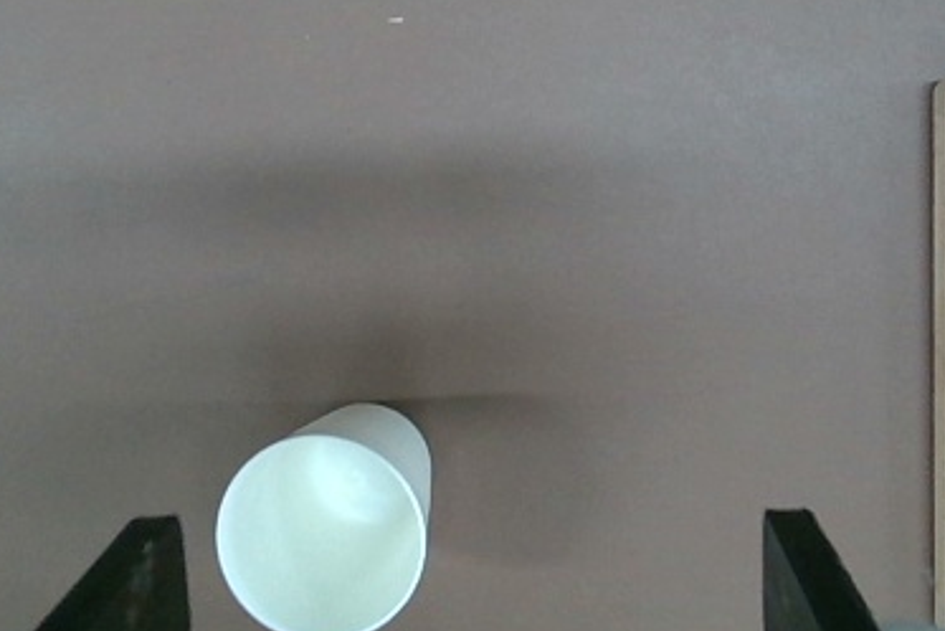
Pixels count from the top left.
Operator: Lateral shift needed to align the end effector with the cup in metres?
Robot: 0.08 meters left, more or less.
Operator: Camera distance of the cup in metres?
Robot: It's about 0.42 meters away.
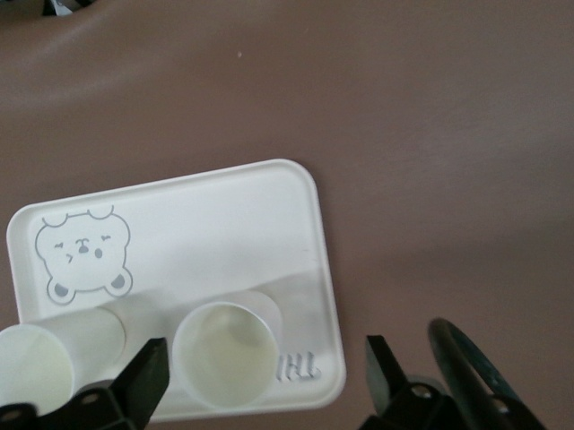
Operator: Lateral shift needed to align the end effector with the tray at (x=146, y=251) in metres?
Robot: 0.12 meters left, more or less.
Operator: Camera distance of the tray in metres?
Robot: It's about 0.33 meters away.
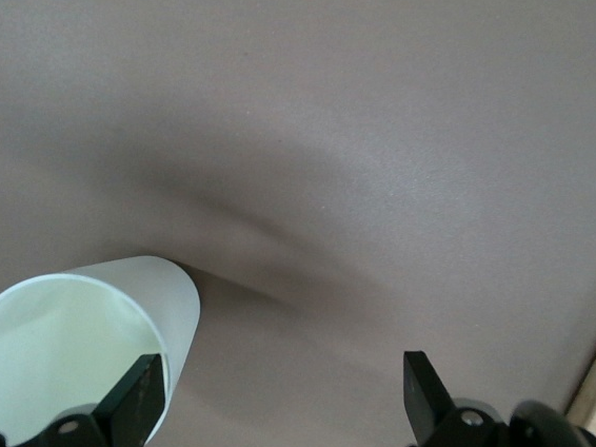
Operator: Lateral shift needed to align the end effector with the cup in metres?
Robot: 0.11 meters left, more or less.
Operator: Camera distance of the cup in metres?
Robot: It's about 0.19 meters away.
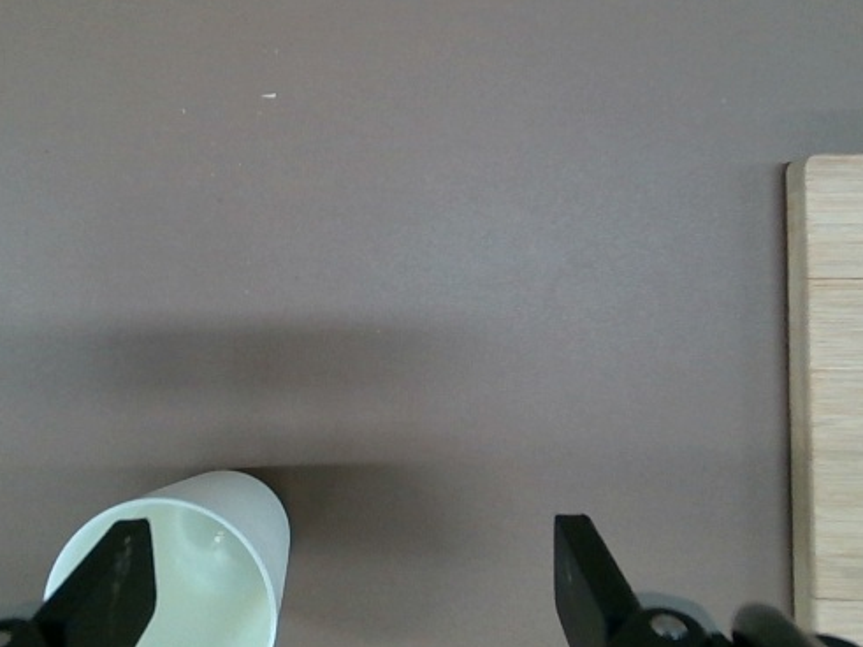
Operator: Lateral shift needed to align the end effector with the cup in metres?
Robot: 0.07 meters left, more or less.
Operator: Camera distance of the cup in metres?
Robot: It's about 0.26 meters away.
